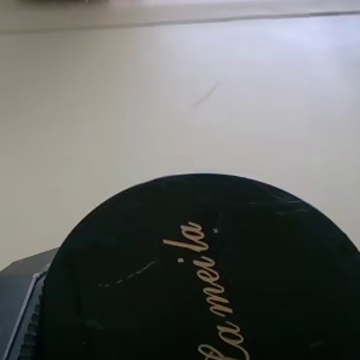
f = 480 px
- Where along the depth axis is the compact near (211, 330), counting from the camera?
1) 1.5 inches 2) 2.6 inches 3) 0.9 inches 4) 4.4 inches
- 2
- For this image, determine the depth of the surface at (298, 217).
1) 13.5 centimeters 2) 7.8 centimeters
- 2
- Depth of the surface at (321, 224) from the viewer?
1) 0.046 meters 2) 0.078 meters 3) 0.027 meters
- 2
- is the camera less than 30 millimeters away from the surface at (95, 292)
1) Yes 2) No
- 2
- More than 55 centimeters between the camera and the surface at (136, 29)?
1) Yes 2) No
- 2
